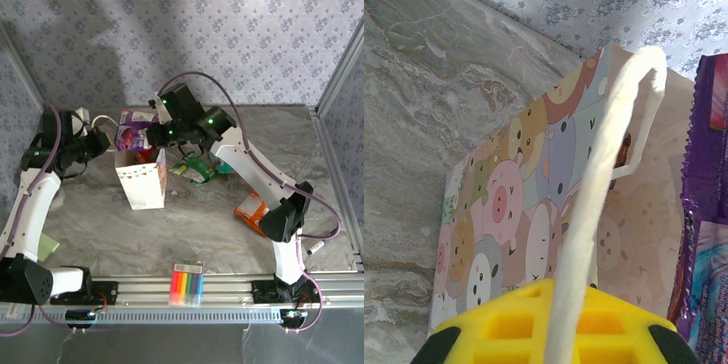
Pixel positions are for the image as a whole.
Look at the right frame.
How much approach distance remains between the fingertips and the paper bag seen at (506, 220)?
Roughly 9.4 cm ahead of the tips.
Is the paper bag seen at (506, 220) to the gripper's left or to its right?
Left, no doubt.
